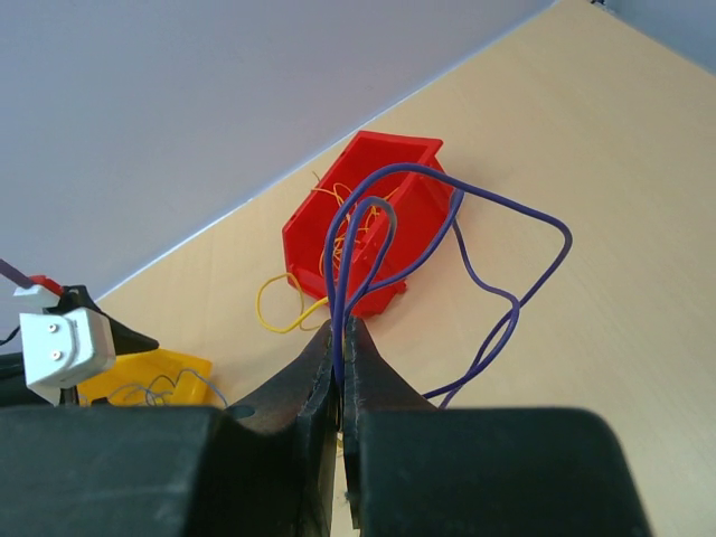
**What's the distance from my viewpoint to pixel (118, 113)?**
573 mm

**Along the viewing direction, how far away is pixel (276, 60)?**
560 mm

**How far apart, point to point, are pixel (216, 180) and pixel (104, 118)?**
164 mm

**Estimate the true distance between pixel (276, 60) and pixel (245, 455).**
601 mm

